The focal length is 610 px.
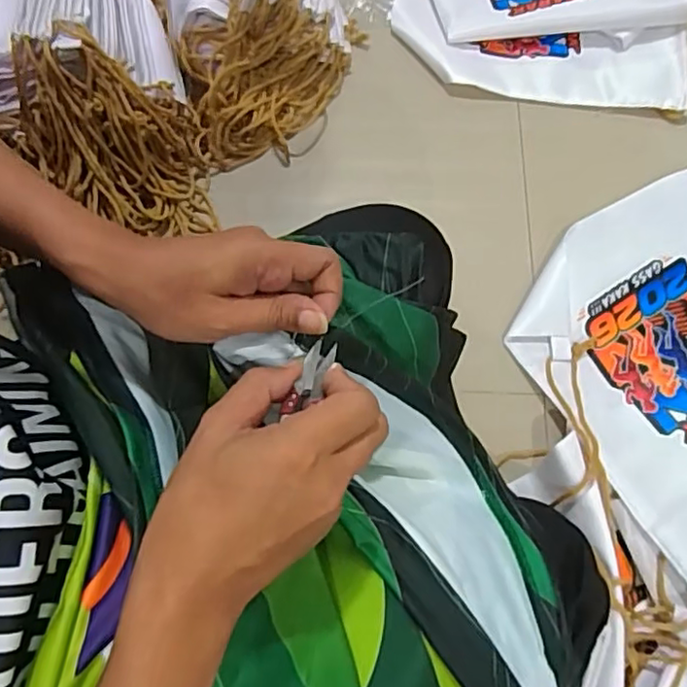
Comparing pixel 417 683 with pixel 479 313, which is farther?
pixel 479 313

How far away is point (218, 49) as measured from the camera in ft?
2.272

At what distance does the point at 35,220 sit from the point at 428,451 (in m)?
0.345

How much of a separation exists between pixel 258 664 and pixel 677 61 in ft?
2.663

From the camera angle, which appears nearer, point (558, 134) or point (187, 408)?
point (187, 408)

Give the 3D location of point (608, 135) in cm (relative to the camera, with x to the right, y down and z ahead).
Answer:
(33.0, -26.6, 73.8)

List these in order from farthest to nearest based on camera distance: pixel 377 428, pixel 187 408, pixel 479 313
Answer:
pixel 479 313
pixel 187 408
pixel 377 428

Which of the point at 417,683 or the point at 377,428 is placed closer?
the point at 377,428

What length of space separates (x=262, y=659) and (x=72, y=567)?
0.119m

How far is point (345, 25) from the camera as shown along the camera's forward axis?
750 millimetres

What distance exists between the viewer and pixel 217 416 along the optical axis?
33.9 centimetres

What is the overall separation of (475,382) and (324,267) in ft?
1.120

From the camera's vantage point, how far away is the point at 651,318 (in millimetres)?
672

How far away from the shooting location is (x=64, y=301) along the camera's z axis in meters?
0.444

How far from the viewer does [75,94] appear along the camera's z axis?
24.10 inches

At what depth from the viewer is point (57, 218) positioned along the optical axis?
0.359 meters

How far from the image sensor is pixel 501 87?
750 millimetres

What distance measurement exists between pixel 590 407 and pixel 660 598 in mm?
173

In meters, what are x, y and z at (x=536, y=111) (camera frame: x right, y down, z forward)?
(0.246, -0.302, 0.749)

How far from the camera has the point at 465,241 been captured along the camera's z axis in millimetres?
704

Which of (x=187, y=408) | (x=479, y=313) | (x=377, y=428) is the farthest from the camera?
(x=479, y=313)

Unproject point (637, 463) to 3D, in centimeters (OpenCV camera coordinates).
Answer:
(28.3, 10.8, 60.9)
